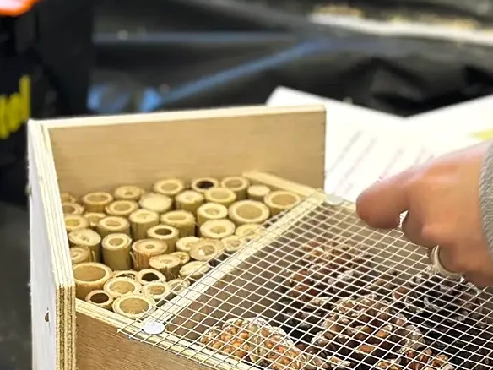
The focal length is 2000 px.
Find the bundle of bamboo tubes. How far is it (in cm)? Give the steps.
Location: (161, 236)
Endpoints: (73, 264), (298, 196)
Size in pixels = √((298 - 73)² + (264 - 196)²) = 235 px
Actual size ≈ 10.9 cm
Depth = focal length × actual size / size in pixels = 2000 × 10.9 / 235 = 92.8 cm
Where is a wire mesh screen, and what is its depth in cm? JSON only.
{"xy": [348, 320], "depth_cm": 86.8}
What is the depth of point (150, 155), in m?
0.96
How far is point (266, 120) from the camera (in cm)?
96.3
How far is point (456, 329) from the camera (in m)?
0.87
